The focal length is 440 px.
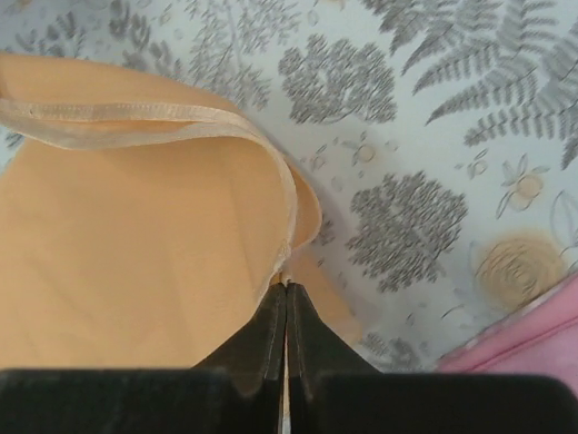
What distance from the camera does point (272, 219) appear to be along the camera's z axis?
237 millimetres

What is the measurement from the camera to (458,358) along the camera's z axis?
0.673 feet

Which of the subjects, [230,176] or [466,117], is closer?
[466,117]

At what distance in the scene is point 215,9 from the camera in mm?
279

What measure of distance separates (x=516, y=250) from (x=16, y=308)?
0.31 meters

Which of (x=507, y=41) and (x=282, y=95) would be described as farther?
(x=282, y=95)

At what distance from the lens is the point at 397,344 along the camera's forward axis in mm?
217

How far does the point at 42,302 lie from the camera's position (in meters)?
0.29

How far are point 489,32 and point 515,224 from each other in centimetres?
9.9

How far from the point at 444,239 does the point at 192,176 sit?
14.4 centimetres

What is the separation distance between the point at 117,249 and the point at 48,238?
0.06m

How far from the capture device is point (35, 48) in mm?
325

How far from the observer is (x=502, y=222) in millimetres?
209

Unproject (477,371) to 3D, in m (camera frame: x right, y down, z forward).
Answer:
(0.088, 0.072, 0.198)

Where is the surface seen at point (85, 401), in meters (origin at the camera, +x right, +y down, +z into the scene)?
(-0.015, 0.014, 0.031)

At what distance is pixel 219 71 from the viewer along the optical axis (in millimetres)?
272

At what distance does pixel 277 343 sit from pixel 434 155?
0.16 metres

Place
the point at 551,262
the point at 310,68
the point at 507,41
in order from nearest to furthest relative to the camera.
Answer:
the point at 551,262
the point at 507,41
the point at 310,68

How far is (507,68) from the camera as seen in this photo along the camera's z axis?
0.719 feet

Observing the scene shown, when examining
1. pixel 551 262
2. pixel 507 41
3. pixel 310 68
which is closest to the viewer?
pixel 551 262

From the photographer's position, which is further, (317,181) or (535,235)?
(317,181)

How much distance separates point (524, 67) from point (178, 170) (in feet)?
0.63

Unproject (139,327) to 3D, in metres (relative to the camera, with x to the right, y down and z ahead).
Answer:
(-0.091, 0.067, 0.261)
